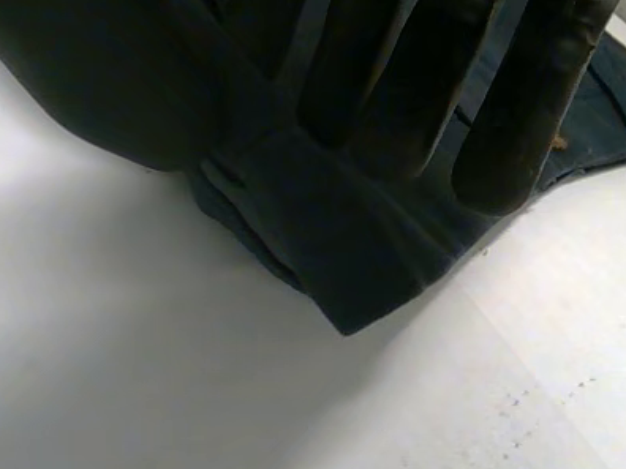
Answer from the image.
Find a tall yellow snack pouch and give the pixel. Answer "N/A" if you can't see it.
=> N/A
